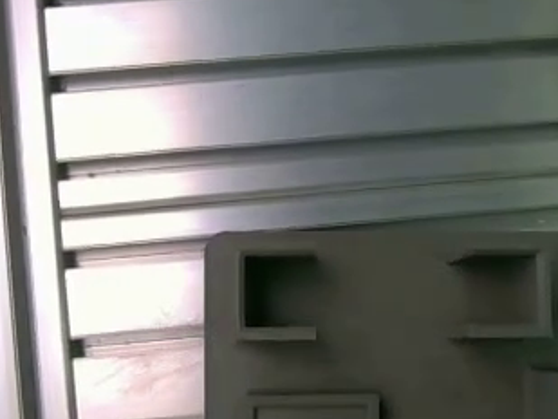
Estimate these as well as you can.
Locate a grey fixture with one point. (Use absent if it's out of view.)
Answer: [463, 394]
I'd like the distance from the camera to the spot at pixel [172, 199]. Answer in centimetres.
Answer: About 33 cm.
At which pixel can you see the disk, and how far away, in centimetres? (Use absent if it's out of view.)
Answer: absent
